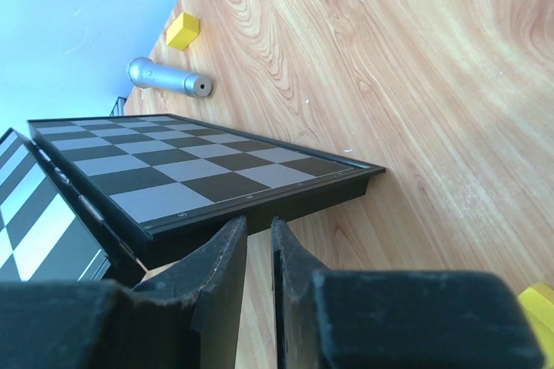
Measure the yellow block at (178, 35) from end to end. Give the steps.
Real span ~ 5.5 cm
Endpoints: (170, 46), (194, 17)
Span in pixels = sqrt((194 - 170)**2 + (46 - 17)**2) = 38 px
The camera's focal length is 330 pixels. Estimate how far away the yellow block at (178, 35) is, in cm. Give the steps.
Distance = focal length * real span / span in pixels = 330 * 5.5 / 38 = 47.8 cm
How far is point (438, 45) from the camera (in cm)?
20.2
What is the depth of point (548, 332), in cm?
13.1
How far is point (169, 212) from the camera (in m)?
0.139
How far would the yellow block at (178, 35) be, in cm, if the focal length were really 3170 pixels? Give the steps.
Distance = focal length * real span / span in pixels = 3170 * 5.5 / 38 = 458.8 cm
